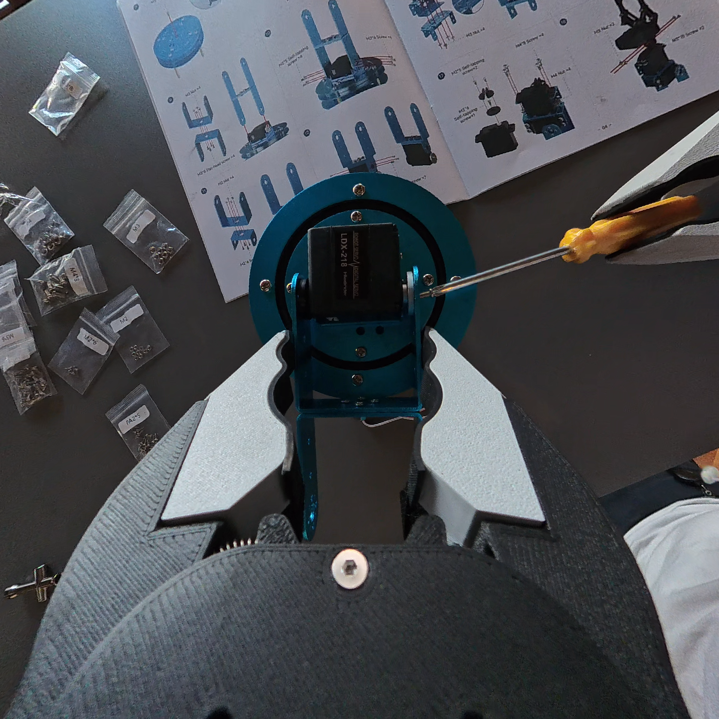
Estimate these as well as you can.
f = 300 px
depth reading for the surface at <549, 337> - 0.22 metres
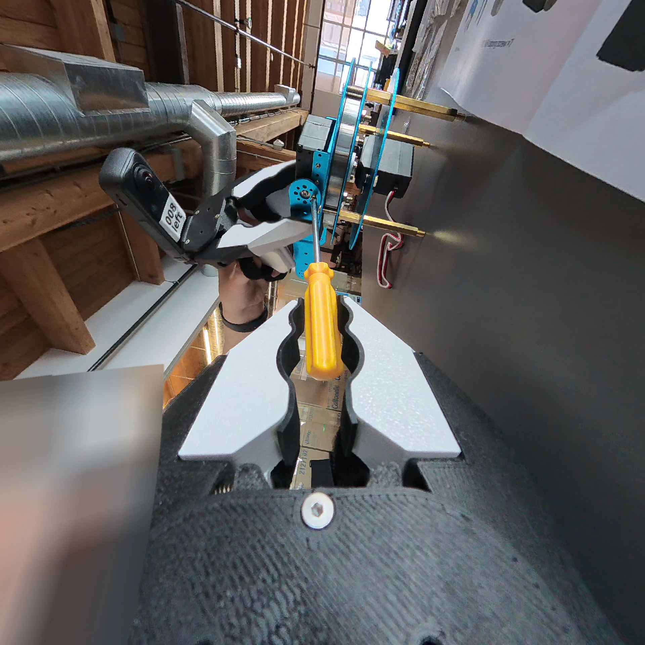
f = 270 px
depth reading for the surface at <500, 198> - 0.11 metres
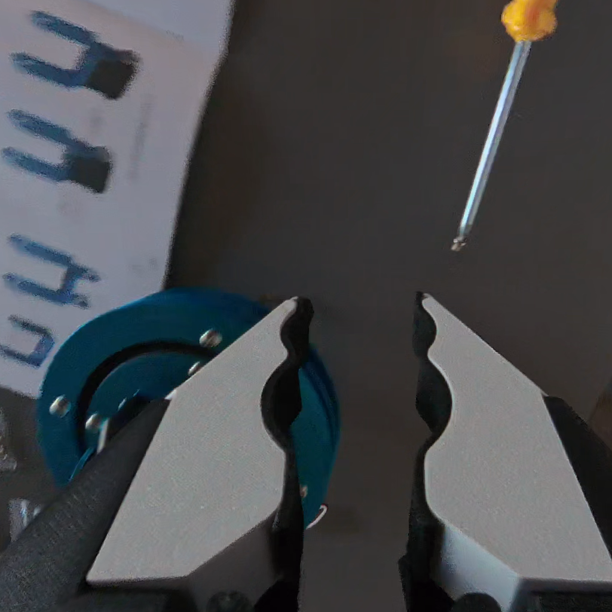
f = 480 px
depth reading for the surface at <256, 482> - 0.08 metres
